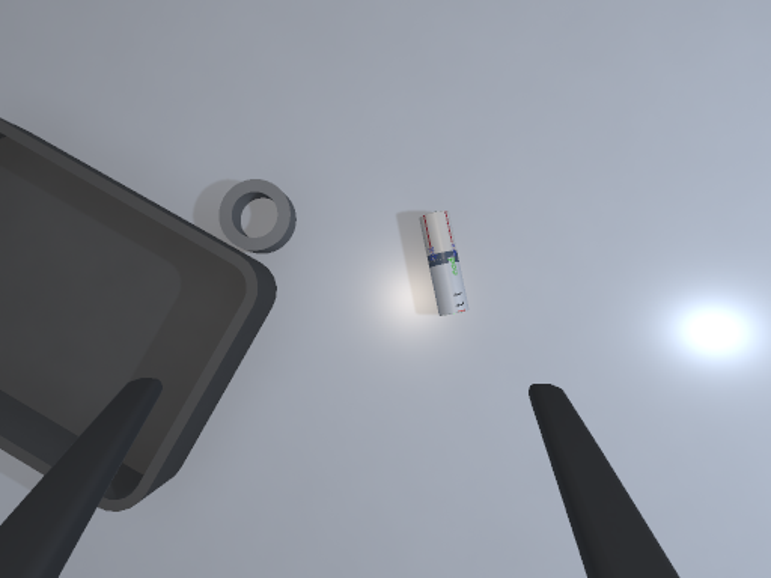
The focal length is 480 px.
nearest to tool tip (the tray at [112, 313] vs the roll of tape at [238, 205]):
roll of tape
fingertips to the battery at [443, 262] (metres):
0.22
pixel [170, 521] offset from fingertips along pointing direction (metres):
0.12
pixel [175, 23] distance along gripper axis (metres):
0.33
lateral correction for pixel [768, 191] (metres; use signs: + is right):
0.28
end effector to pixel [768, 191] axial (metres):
0.25
